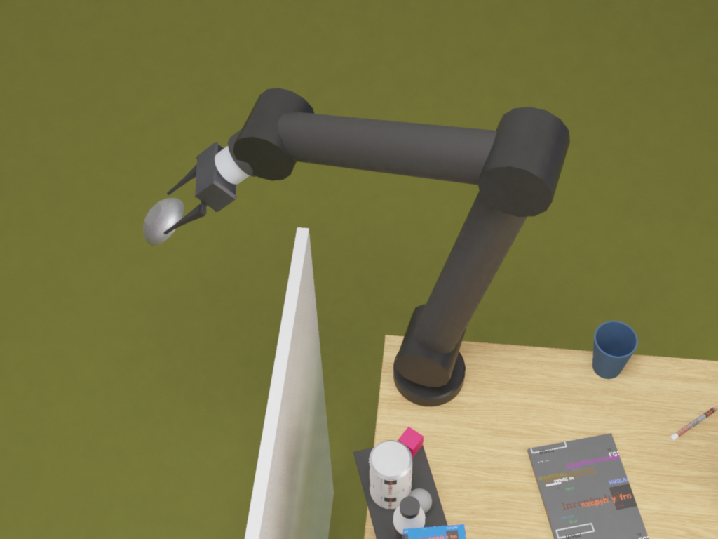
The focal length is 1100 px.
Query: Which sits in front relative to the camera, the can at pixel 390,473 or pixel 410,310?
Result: can at pixel 390,473
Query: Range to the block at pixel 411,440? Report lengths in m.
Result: 1.80
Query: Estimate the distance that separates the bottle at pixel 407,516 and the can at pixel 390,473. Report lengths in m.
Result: 0.08
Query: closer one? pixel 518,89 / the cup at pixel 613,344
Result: cup at pixel 613,344
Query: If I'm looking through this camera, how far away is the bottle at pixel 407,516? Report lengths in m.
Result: 1.61
